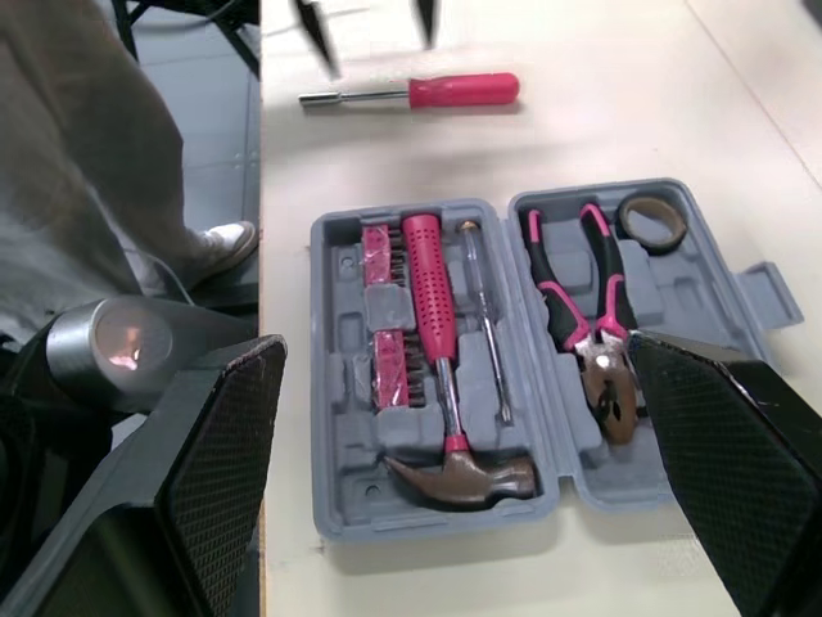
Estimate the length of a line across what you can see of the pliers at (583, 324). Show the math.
True size ≈ 4.9 cm
Edge pixels: (550, 333), (632, 312)
Size in pixels = √((632 - 550)² + (333 - 312)²) = 85 px
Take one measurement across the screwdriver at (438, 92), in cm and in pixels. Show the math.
True size ≈ 17.6 cm
Edge pixels: (299, 101), (517, 87)
Size in pixels = √((517 - 299)² + (101 - 87)²) = 218 px
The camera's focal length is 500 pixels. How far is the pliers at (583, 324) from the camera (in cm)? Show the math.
Distance from the camera = focal length × true size / size in pixels = 500 × 4.9 / 85 = 28.8 cm
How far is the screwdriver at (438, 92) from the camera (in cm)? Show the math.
Distance from the camera = focal length × true size / size in pixels = 500 × 17.6 / 218 = 40.4 cm
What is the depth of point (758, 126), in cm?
37.6
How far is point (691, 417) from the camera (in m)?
0.08
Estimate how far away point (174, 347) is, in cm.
40.3
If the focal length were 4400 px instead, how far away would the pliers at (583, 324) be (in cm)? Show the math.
Distance from the camera = focal length × true size / size in pixels = 4400 × 4.9 / 85 = 253.6 cm
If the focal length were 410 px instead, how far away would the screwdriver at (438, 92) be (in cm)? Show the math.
Distance from the camera = focal length × true size / size in pixels = 410 × 17.6 / 218 = 33.1 cm
